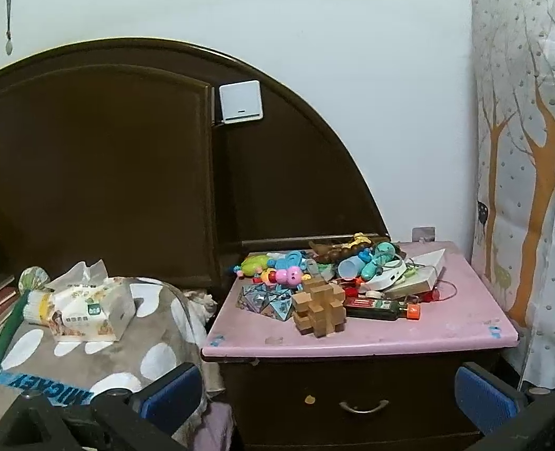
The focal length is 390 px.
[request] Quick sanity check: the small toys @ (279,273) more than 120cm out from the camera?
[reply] No.
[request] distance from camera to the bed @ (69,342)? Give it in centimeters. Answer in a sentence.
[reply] The bed @ (69,342) is at a depth of 55.2cm.
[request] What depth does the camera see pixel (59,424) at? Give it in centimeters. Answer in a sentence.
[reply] Measured from the camera, pixel (59,424) is 7.0cm away.
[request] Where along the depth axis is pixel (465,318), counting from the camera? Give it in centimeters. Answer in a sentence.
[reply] The distance from the camera to pixel (465,318) is 54.5cm.
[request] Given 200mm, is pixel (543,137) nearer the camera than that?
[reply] No.
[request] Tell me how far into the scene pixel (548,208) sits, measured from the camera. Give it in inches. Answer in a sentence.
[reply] The distance from the camera to pixel (548,208) is 17.5in.
